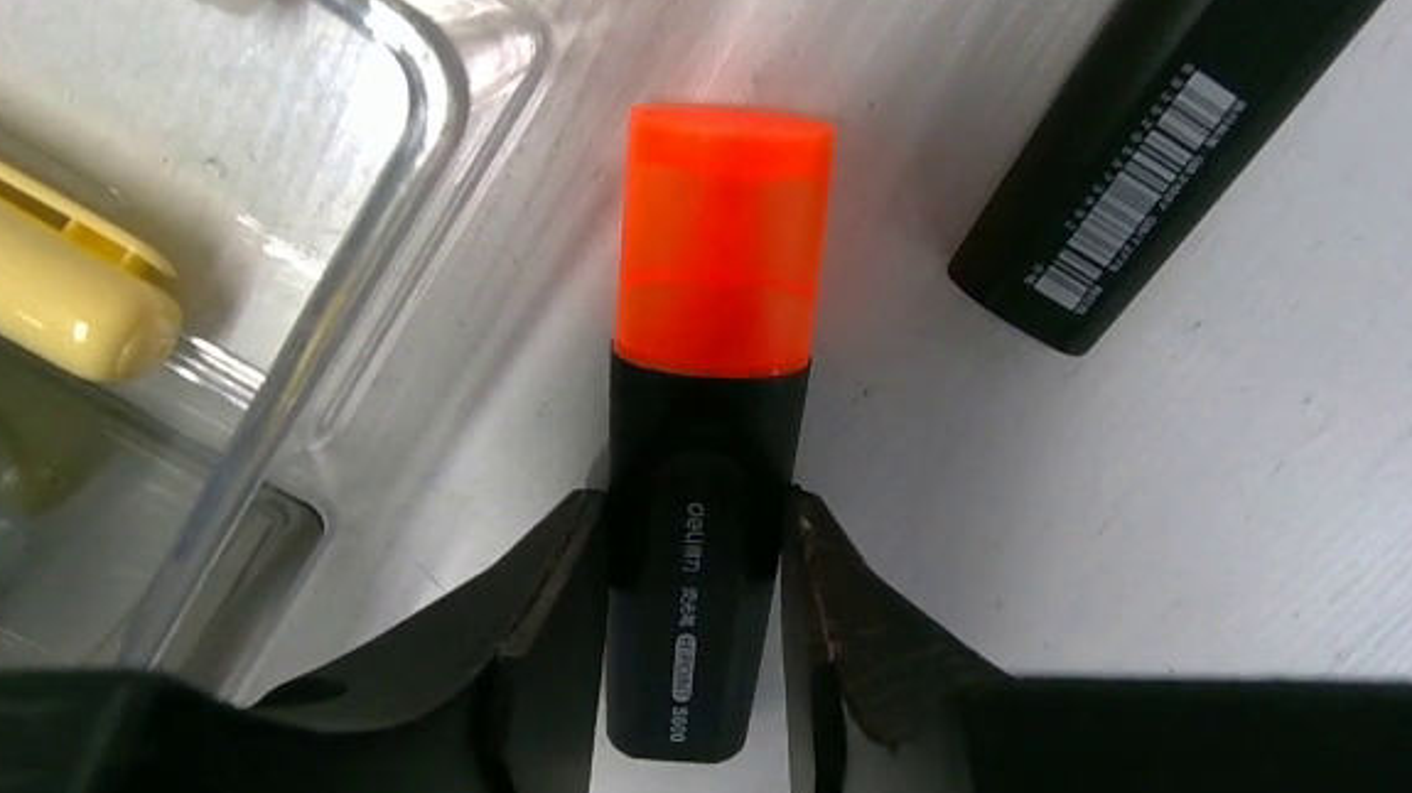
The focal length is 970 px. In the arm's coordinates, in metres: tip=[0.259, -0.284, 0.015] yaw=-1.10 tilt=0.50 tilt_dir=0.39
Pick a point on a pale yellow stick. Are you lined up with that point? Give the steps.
Pale yellow stick: pixel (62, 288)
Where the gripper would land: (695, 515)
Offset right in the picture: about -0.076 m
Offset up in the picture: about 0.042 m
Picture right, in the arm's axes = (cos(yaw), sin(yaw)) = (cos(-1.10), sin(-1.10)) = (0.454, -0.891)
Picture up, in the arm's axes = (-sin(yaw), cos(yaw)) = (0.891, 0.454)
Move = offset right * picture right + offset up * picture up = -0.076 * (0.454, -0.891) + 0.042 * (0.891, 0.454) = (0.003, 0.087) m
Goal = tip + move = (0.259, -0.284) + (0.003, 0.087) = (0.262, -0.197) m
Distance to move = sqrt(0.003^2 + 0.087^2) = 0.087 m
Lined up (within 0.02 m)? 0.087 >= 0.02, so no
